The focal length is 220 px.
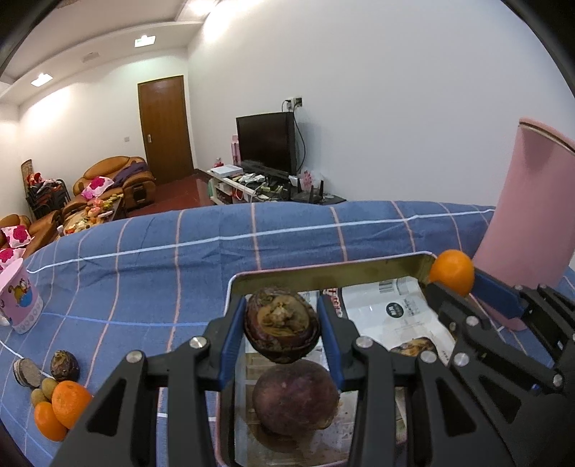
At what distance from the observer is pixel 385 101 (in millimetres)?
831

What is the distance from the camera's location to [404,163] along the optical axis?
2.965 ft

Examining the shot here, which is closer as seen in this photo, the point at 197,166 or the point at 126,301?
the point at 126,301

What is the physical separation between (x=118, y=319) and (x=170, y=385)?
19.6cm

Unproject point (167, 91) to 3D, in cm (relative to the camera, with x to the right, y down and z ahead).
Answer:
(-208.7, -284.6, 289.9)

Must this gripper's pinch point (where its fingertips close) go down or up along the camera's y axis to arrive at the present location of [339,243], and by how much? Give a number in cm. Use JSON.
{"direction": "up", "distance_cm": 3.8}

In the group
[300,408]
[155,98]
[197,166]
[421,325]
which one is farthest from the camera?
[197,166]

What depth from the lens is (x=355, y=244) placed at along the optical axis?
22.4 centimetres

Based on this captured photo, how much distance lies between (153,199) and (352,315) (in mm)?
3263

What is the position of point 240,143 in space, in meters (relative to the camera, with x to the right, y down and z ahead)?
(-0.364, -0.924, 1.824)

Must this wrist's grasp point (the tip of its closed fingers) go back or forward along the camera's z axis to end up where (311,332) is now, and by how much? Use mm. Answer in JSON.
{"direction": "back", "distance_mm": 34}

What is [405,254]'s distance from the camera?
187 millimetres

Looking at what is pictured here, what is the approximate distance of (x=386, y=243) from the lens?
0.736 ft

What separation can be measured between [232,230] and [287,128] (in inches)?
51.13

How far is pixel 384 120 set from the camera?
889 millimetres

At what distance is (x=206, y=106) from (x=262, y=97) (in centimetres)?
160.7

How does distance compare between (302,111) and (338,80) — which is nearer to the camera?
(338,80)

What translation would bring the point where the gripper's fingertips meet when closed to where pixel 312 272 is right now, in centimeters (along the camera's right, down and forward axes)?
(2.7, -1.2, 5.5)

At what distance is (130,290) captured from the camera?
20.7cm

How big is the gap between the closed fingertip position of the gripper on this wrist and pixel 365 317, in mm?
99

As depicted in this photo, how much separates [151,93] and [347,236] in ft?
14.53

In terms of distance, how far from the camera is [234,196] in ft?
6.11

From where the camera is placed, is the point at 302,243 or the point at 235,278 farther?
the point at 302,243

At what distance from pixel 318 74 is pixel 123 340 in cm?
153.2

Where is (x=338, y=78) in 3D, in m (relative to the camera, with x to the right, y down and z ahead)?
(0.333, -0.972, 0.974)

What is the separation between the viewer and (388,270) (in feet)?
0.64

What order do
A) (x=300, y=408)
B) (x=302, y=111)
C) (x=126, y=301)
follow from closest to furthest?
1. (x=300, y=408)
2. (x=126, y=301)
3. (x=302, y=111)
